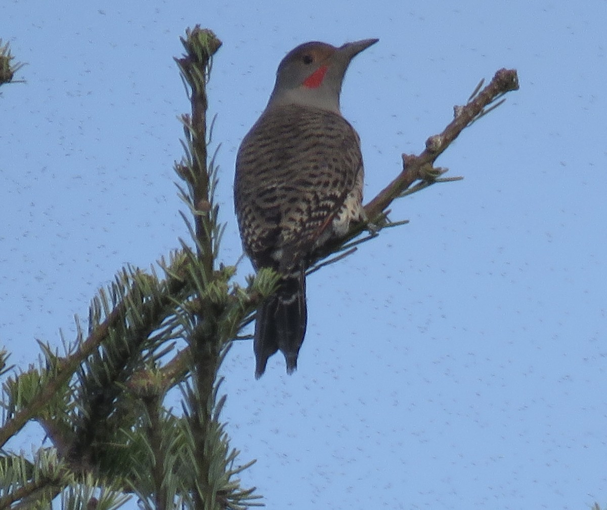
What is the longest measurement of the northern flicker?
Roughly 27.0cm.
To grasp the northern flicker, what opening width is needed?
Roughly 10.0cm.
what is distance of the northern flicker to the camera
Roughly 105.7cm.
